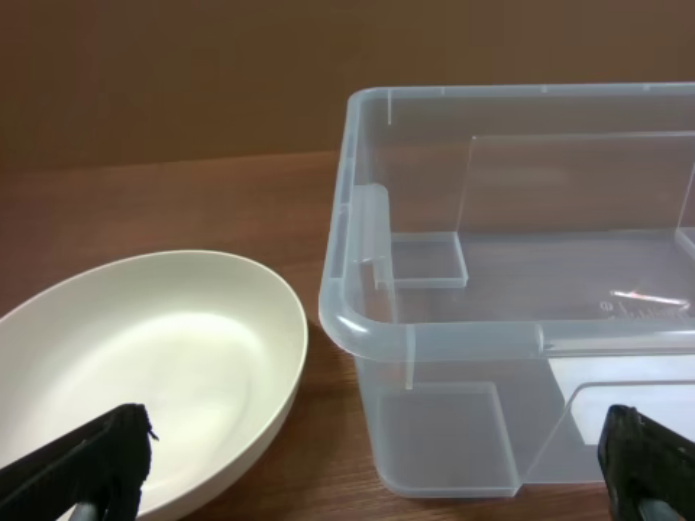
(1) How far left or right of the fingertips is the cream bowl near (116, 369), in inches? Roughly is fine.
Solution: 7 inches left
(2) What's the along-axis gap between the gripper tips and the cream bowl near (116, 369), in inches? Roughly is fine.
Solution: 7 inches
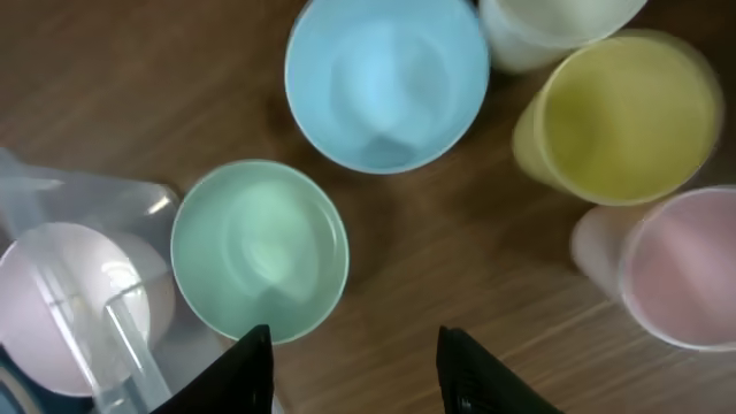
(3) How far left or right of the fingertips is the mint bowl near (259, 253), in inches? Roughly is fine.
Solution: 3 inches left
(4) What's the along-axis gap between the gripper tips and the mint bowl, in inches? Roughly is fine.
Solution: 7 inches
